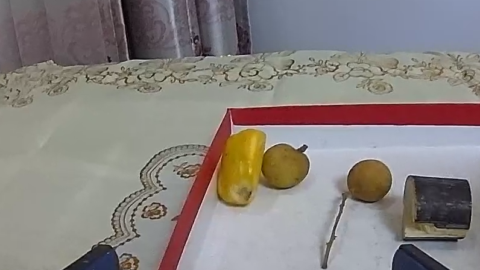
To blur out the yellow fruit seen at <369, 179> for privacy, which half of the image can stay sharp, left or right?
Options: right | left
left
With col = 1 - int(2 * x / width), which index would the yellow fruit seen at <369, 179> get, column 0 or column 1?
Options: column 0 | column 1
column 0
